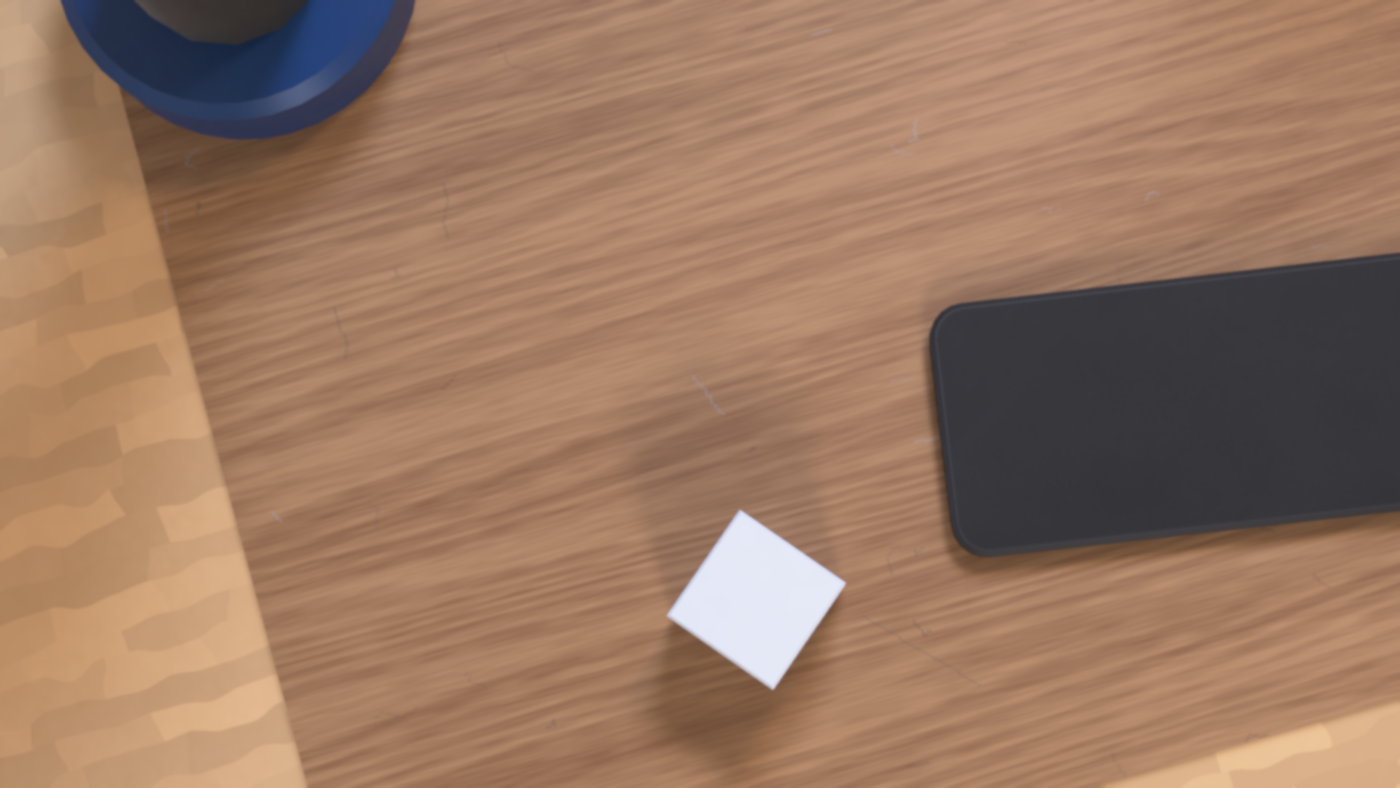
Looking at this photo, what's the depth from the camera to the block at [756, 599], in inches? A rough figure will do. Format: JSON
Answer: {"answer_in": 29}
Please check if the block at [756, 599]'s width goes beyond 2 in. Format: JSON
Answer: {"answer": false}
